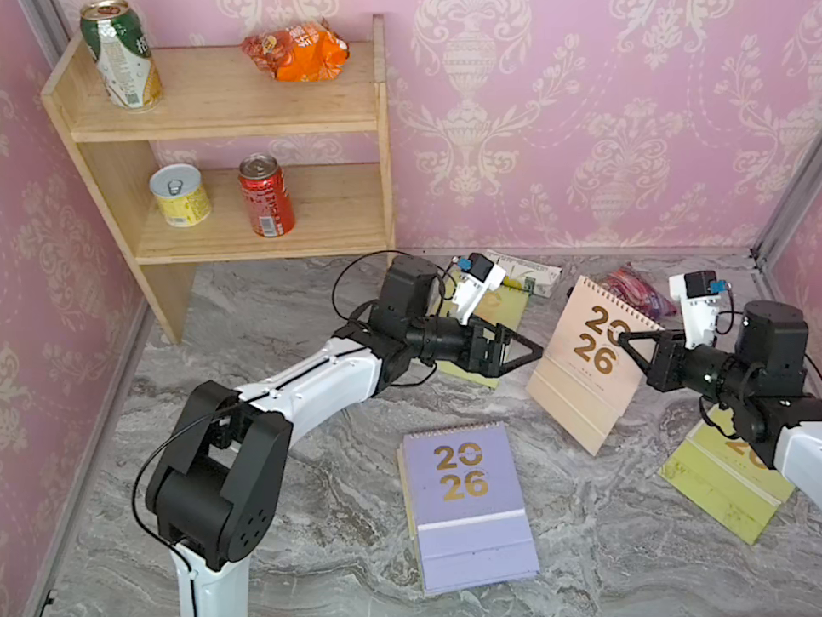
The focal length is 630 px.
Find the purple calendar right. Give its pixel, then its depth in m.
(470, 526), 0.855 m
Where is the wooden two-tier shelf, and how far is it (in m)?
(206, 94), 0.821 m
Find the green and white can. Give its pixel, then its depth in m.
(113, 33), 0.711 m
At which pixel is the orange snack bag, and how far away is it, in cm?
(315, 52), 77.9 cm
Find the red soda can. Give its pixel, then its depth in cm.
(268, 193), 88.3 cm
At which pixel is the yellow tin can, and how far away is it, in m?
(179, 191), 0.939 m
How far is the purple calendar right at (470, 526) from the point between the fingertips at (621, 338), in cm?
32.5
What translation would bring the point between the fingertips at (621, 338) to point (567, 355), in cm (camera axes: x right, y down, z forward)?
-5.9, 2.7, 6.3
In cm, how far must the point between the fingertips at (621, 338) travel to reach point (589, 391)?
9.3
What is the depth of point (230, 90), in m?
0.836
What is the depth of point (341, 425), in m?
0.993
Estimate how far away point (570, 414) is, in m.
0.922
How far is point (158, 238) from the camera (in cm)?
96.2
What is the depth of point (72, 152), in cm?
78.6
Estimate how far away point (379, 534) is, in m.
0.891
